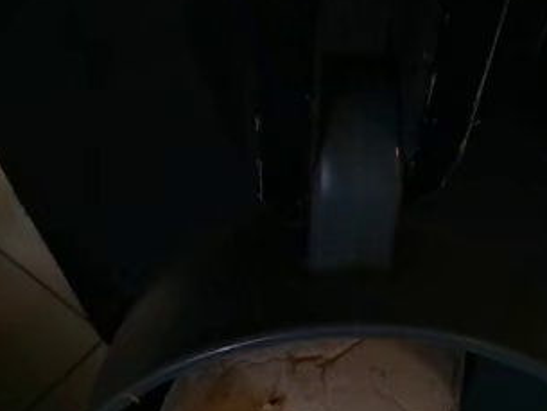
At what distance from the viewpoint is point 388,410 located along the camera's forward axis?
10.8cm

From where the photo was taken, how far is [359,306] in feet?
0.259

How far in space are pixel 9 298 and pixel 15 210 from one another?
0.110 m

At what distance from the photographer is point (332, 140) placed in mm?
73

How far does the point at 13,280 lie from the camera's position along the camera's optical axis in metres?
0.776

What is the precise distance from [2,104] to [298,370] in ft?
2.177

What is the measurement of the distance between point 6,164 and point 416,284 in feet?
2.295

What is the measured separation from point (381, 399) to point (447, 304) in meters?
0.028

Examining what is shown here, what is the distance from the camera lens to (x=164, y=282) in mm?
108

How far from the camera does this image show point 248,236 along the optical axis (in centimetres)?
10.1

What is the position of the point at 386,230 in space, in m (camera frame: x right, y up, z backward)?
(0.013, -0.003, -0.079)

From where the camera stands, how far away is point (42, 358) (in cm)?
81.4

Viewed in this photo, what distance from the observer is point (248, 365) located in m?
0.105

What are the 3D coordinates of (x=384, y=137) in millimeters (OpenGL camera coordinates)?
(11, 7, -73)

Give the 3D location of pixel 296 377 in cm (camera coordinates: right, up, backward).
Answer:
(0.4, -2.6, -10.4)

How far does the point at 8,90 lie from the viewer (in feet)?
2.279
